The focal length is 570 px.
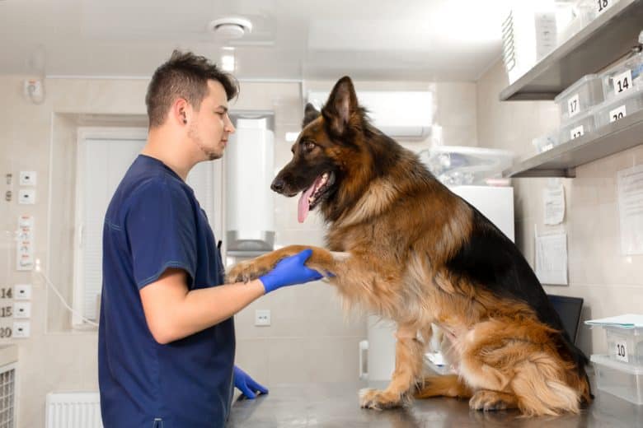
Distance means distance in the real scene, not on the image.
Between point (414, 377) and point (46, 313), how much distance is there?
3.18 meters

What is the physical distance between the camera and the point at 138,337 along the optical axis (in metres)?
1.45

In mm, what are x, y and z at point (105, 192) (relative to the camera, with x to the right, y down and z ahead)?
(-1719, -174, 4547)

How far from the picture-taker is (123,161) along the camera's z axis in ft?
15.1

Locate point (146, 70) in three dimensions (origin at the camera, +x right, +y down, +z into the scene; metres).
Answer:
(-1.27, -1.04, 4.14)

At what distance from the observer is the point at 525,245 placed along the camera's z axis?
3.47 metres

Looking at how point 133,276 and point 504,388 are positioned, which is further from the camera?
point 504,388

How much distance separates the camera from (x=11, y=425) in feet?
13.0

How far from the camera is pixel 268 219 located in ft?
13.3

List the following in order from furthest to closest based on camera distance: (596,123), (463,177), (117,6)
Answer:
1. (463,177)
2. (117,6)
3. (596,123)

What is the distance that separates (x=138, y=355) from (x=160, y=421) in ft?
0.56

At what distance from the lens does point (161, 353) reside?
1.44m

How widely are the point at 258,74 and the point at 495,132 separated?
69.8 inches

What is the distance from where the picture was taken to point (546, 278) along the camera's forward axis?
10.2 ft

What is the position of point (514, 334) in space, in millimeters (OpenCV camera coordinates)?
(580, 362, 1711)

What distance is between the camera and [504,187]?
138 inches

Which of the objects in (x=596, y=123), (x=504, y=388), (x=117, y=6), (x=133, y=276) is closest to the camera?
(x=133, y=276)

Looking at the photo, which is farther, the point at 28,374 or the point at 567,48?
the point at 28,374

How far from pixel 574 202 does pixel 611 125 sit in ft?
3.53

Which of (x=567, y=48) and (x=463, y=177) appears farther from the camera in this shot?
(x=463, y=177)

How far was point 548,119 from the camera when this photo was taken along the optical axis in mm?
3229

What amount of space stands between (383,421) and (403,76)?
9.88 feet

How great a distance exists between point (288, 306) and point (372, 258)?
99.5 inches
